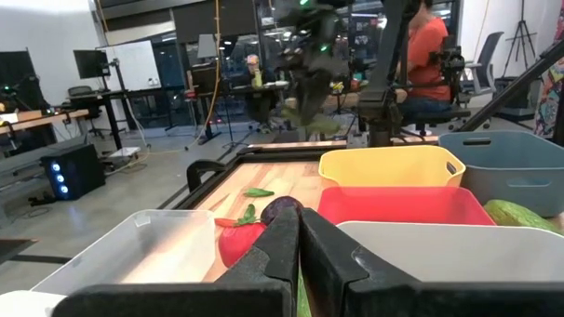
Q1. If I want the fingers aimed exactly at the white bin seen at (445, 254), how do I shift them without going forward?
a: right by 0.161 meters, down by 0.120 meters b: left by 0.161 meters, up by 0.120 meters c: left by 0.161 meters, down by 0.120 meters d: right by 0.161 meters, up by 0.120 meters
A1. a: right by 0.161 meters, down by 0.120 meters

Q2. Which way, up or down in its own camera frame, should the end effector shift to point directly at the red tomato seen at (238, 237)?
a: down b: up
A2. a: down

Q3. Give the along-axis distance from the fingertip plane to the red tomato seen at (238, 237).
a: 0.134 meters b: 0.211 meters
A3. b: 0.211 meters

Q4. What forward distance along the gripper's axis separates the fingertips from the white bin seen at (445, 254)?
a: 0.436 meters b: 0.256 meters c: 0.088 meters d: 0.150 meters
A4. d: 0.150 meters

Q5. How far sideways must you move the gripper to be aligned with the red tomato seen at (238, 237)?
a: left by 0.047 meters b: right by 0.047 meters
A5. a: left by 0.047 meters

